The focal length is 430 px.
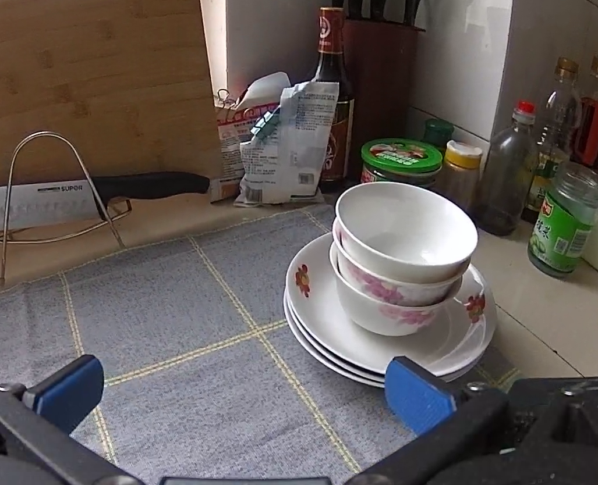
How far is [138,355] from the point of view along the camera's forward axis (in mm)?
333

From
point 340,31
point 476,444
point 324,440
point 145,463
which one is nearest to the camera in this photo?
point 476,444

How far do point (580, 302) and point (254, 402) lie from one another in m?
0.394

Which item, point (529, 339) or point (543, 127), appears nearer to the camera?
point (529, 339)

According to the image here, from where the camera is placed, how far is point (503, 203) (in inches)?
20.44

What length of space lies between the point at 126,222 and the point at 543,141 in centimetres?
56.1

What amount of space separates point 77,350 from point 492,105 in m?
0.547

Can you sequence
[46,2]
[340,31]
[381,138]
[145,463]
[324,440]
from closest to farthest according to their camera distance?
1. [145,463]
2. [324,440]
3. [46,2]
4. [340,31]
5. [381,138]

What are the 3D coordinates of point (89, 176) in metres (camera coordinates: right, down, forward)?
(-0.203, -0.067, 0.389)

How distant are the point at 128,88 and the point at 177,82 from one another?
0.056 m

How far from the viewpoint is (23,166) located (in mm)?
365

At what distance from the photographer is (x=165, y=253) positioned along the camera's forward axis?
0.450m

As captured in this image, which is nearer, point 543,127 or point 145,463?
point 145,463

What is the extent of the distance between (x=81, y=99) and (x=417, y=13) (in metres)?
0.467

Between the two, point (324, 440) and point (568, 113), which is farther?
point (568, 113)

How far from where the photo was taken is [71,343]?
1.084ft

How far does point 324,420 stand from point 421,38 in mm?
526

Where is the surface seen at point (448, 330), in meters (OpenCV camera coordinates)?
(0.129, 0.073, 0.352)

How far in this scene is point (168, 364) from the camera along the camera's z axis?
0.328 metres

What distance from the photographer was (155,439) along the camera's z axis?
0.884ft

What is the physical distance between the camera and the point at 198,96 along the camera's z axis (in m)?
0.463

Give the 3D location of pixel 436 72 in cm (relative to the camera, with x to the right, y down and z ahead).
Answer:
(20.1, -24.0, 56.7)

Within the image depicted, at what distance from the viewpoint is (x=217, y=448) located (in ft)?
0.889
